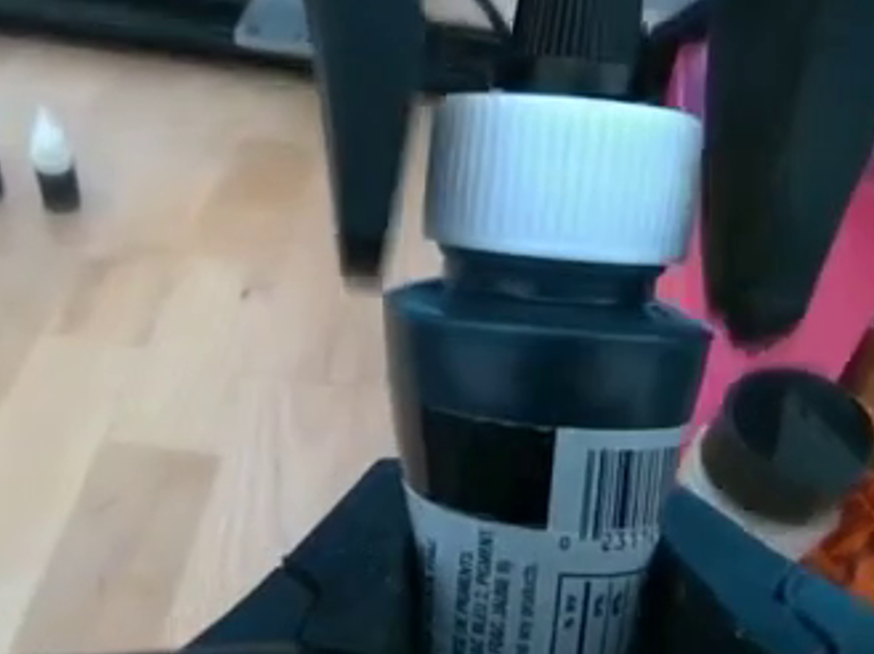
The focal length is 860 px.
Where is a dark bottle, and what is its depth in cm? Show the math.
Position in the image: (545, 365)
Endpoints: (401, 451), (678, 446)
Size in the image = √((678 − 401)² + (451 − 446)²) = 277 px
Physical size ≈ 2.6 cm
Depth = focal length × physical size / size in the image = 860 × 2.6 / 277 = 8.1 cm
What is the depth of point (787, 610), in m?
0.07
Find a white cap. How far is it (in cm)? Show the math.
Position in the image: (564, 171)
Endpoints: (429, 166), (693, 190)
Size in the image = √((693 − 429)² + (190 − 166)²) = 265 px
Physical size ≈ 2.5 cm
Depth = focal length × physical size / size in the image = 860 × 2.5 / 265 = 8.1 cm
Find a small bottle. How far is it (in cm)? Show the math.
Position in the image: (49, 152)
Endpoints: (38, 110), (67, 212)
Size in the image = √((67 − 38)² + (212 − 110)²) = 106 px
Physical size ≈ 5.0 cm
Depth = focal length × physical size / size in the image = 860 × 5.0 / 106 = 40.6 cm
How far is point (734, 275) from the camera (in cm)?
8.1
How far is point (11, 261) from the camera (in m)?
0.40
